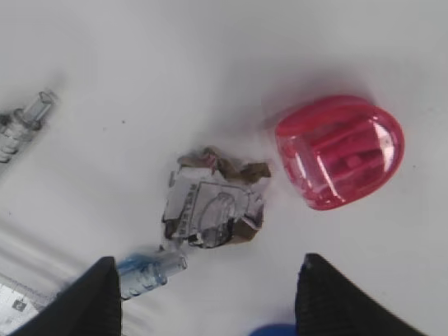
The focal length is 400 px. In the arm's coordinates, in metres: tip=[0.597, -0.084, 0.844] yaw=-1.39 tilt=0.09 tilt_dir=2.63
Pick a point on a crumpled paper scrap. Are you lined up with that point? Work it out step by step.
Crumpled paper scrap: pixel (210, 207)
Where the gripper would land: (208, 226)
Error right in the image ≈ 0.000 m
Error up in the image ≈ 0.006 m
Image right, in the arm's axes = (cos(yaw), sin(yaw)) = (cos(-1.39), sin(-1.39)) = (0.180, -0.984)
Image up, in the arm's axes = (-sin(yaw), cos(yaw)) = (0.984, 0.180)
Move = error right · image right + error up · image up = 0.000 · (0.180, -0.984) + 0.006 · (0.984, 0.180) = (0.006, 0.001) m
Target = tip + move = (0.597, -0.084) + (0.006, 0.001) = (0.603, -0.083) m
Length of the move = √(0.006² + 0.001²) = 0.006 m
Lined up (within 0.02 m)? 0.006 < 0.02, so yes
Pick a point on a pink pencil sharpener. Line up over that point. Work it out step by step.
Pink pencil sharpener: pixel (340, 151)
Where the gripper would land: (208, 226)
Error right in the image ≈ 0.046 m
Error up in the image ≈ 0.022 m
Image right, in the arm's axes = (cos(yaw), sin(yaw)) = (cos(-1.39), sin(-1.39)) = (0.180, -0.984)
Image up, in the arm's axes = (-sin(yaw), cos(yaw)) = (0.984, 0.180)
Move = error right · image right + error up · image up = 0.046 · (0.180, -0.984) + 0.022 · (0.984, 0.180) = (0.030, -0.041) m
Target = tip + move = (0.597, -0.084) + (0.030, -0.041) = (0.627, -0.125) m
Length of the move = √(0.030² + (-0.041)²) = 0.051 m
Lined up before moving (within 0.02 m)? 0.051 ≥ 0.02, so no
